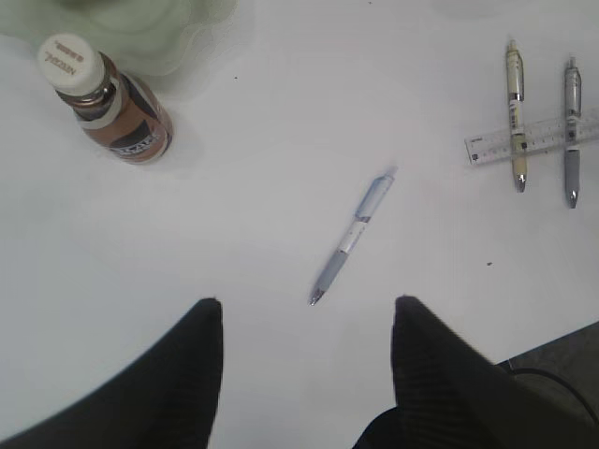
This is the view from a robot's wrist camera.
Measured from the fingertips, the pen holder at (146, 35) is 0.386 metres away.
